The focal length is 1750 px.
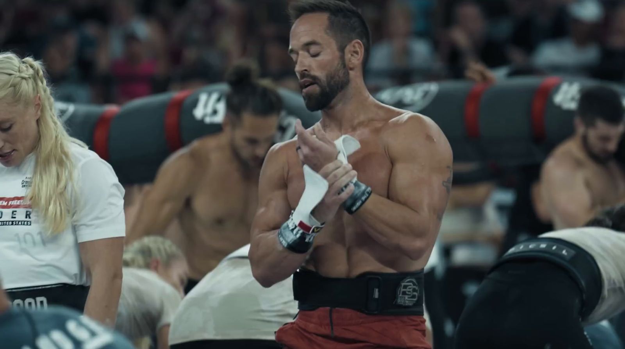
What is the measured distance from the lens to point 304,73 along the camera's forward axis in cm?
464

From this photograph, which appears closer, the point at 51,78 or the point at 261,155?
the point at 261,155

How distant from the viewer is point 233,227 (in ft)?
26.7

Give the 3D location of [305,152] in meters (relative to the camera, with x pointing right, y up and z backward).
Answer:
(-0.02, 0.05, -4.25)

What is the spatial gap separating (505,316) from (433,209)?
44.3 inches

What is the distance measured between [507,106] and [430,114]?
0.47m

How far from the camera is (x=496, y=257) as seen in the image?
41.4 ft

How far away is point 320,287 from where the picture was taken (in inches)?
181

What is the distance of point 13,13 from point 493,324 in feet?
33.5

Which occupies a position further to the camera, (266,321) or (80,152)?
(266,321)

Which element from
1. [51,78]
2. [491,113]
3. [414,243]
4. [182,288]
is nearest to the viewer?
[414,243]

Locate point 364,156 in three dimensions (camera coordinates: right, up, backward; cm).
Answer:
(14, 5, -467)

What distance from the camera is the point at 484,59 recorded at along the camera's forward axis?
530 inches

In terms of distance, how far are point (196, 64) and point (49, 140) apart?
9.67 meters

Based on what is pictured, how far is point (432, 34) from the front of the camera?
582 inches

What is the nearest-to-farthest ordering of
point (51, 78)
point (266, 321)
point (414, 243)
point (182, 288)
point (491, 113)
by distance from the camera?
1. point (414, 243)
2. point (266, 321)
3. point (182, 288)
4. point (491, 113)
5. point (51, 78)

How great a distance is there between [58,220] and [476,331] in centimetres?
167

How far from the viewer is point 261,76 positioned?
499 inches

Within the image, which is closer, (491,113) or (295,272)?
(295,272)

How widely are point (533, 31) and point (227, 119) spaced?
6095mm

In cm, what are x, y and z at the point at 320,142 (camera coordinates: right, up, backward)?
(2, 8, -423)

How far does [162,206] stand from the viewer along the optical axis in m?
7.91

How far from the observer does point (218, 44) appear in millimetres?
14803
